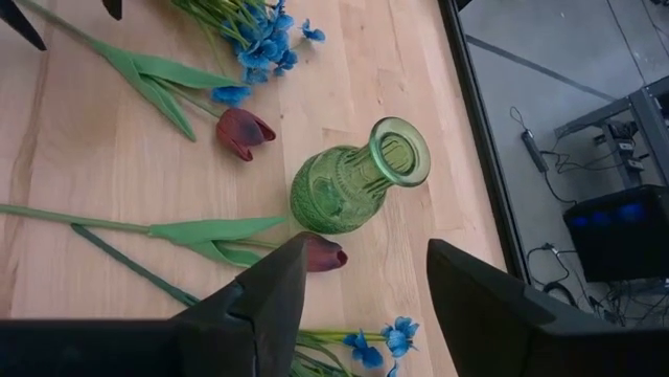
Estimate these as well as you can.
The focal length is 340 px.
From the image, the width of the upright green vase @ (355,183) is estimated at 2 inches.
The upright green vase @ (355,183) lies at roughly 10 inches from the camera.
